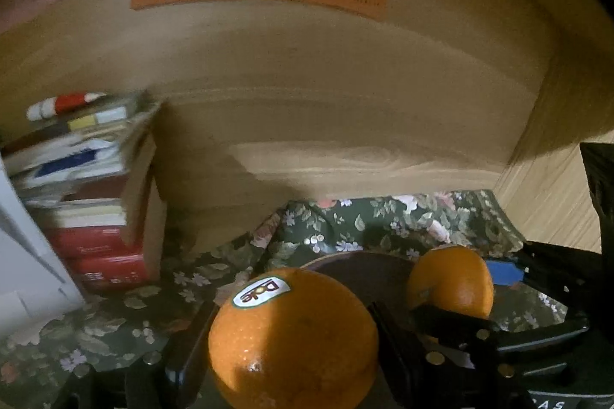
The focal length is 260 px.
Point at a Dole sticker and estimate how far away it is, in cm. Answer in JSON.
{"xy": [255, 294], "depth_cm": 8.9}
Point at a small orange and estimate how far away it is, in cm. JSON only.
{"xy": [452, 278], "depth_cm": 12.7}
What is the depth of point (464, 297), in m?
0.120
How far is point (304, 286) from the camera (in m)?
0.090
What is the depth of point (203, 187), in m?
0.251
